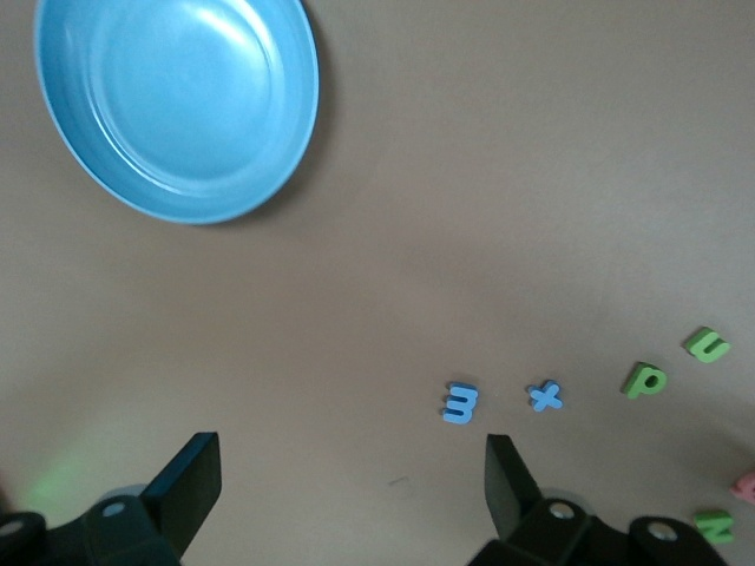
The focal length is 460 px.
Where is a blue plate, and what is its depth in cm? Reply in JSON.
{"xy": [182, 100], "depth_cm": 33.6}
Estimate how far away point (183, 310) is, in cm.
39.7
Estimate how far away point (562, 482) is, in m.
0.43
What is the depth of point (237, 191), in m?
0.34
